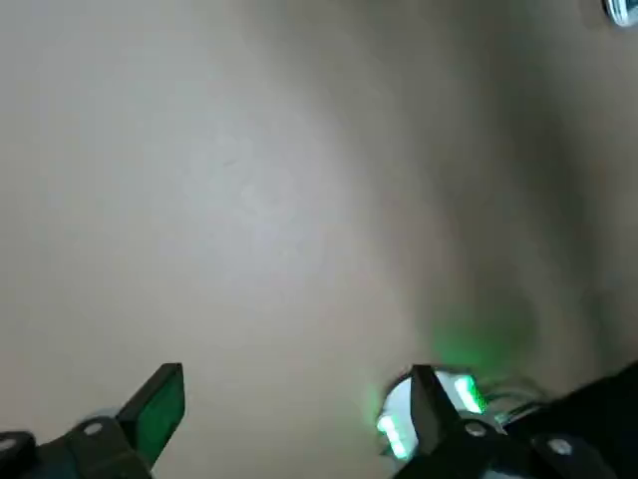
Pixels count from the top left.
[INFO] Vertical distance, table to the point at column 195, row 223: 0 inches
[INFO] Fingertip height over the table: 15 inches
